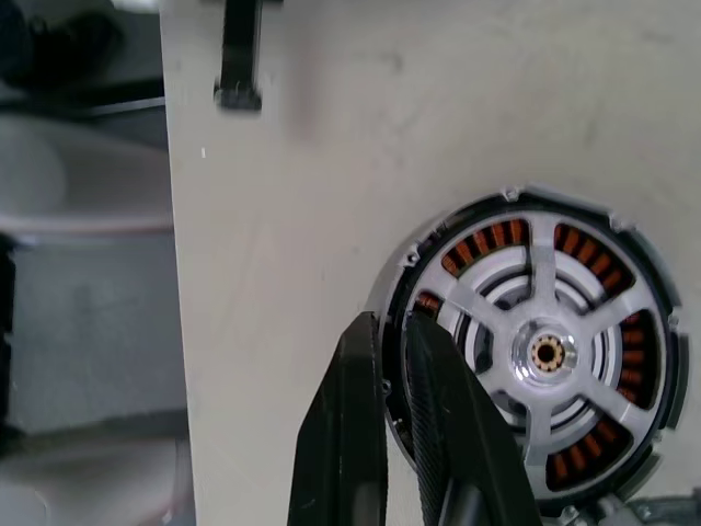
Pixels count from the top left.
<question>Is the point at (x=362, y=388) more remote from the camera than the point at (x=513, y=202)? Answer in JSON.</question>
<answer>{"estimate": false}</answer>
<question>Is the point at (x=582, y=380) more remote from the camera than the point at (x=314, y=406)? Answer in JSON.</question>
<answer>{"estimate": true}</answer>
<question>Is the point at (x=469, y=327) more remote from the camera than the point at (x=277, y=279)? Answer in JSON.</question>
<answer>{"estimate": false}</answer>
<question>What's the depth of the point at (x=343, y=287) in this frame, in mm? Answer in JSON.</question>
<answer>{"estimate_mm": 167}</answer>
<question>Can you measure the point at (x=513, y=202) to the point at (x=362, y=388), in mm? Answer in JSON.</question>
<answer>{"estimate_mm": 68}</answer>
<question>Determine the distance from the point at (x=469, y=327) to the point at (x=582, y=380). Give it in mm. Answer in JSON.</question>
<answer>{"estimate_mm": 31}</answer>
